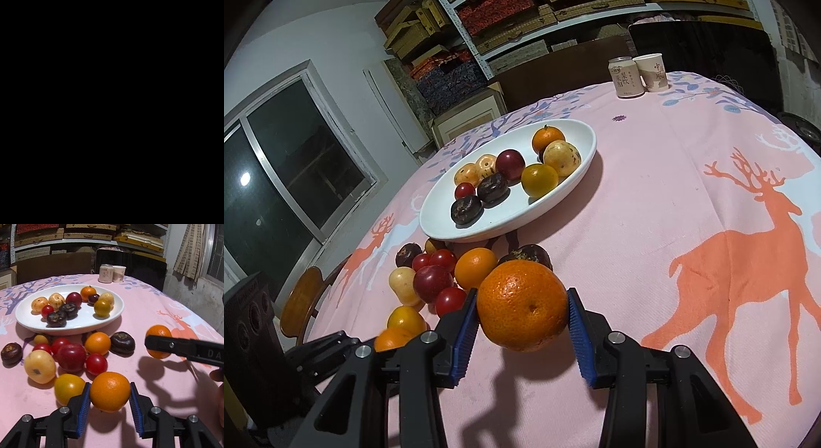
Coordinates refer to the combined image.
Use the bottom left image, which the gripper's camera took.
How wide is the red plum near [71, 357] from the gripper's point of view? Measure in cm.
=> 3.8 cm
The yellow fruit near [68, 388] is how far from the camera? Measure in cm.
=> 11.7 cm
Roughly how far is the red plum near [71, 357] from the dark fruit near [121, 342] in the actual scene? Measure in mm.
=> 87 mm
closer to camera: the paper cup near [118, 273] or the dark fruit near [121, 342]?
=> The dark fruit
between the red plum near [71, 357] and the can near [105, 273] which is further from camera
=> The can
